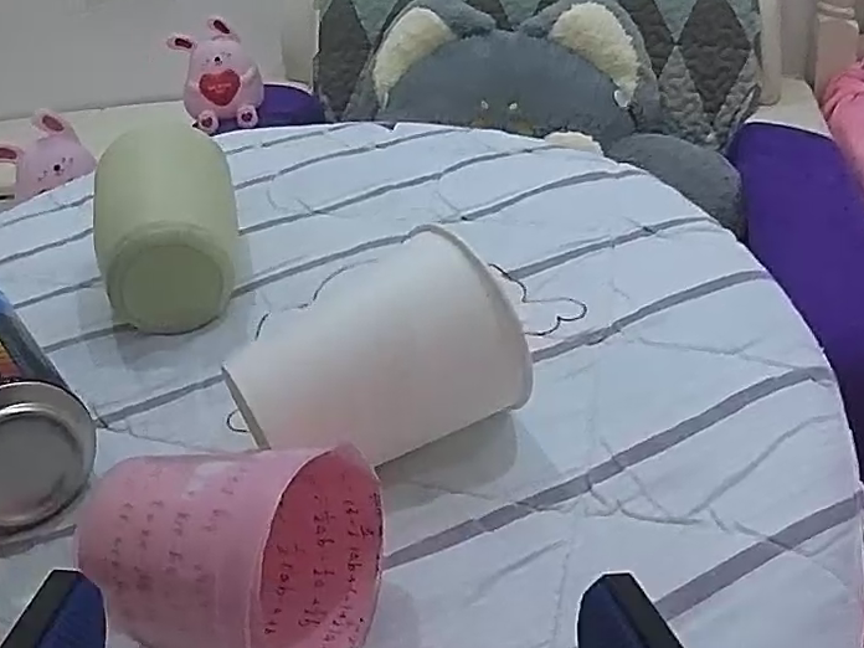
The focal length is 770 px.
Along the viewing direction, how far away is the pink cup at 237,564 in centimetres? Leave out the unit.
17.0
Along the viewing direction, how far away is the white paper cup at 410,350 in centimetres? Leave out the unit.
23.5
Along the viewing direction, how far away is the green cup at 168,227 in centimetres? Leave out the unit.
32.8
